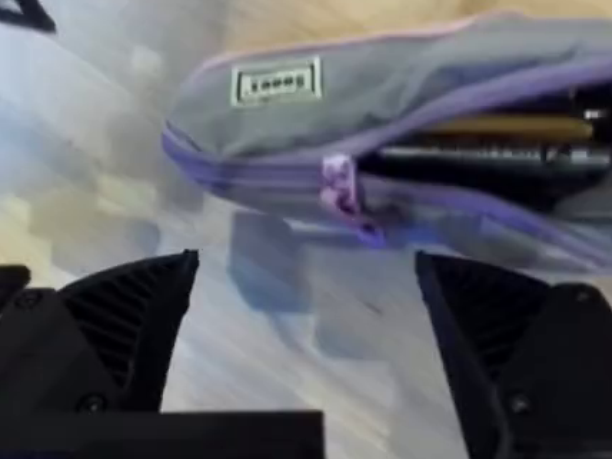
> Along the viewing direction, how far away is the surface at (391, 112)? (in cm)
18.7 centimeters
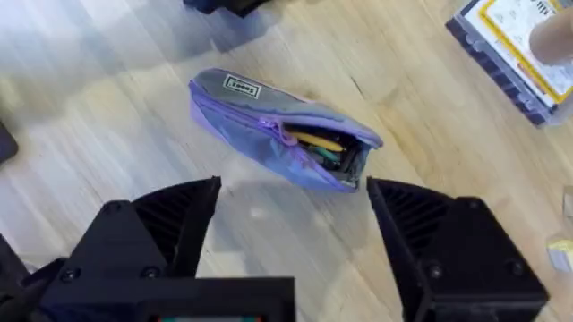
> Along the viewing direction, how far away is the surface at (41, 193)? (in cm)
38.3 centimeters
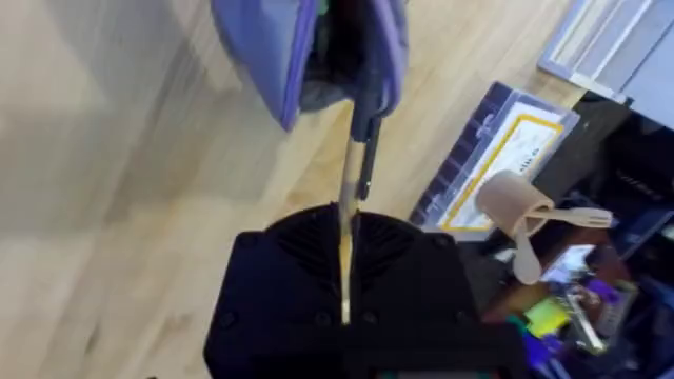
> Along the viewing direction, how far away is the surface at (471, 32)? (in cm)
34.3 centimeters
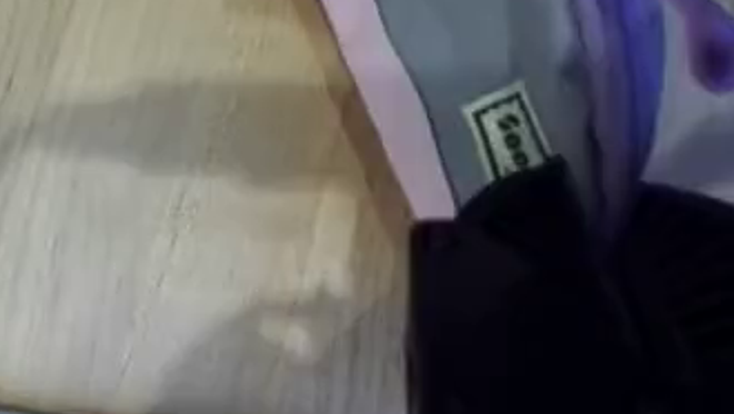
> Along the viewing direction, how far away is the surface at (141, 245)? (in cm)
25.7 centimeters
